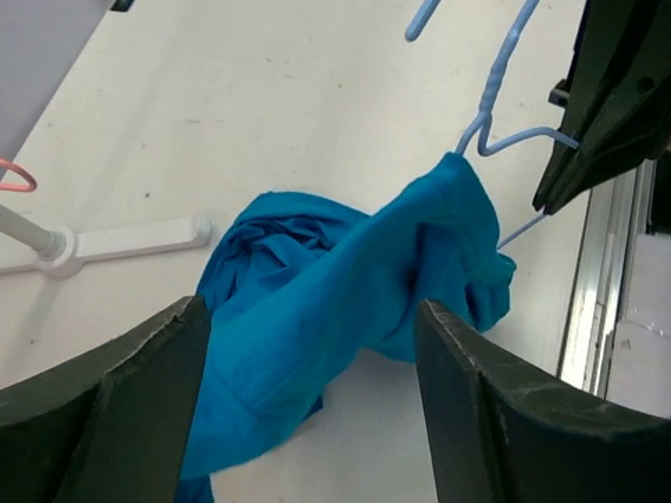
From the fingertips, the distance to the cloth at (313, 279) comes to 6.8 cm.
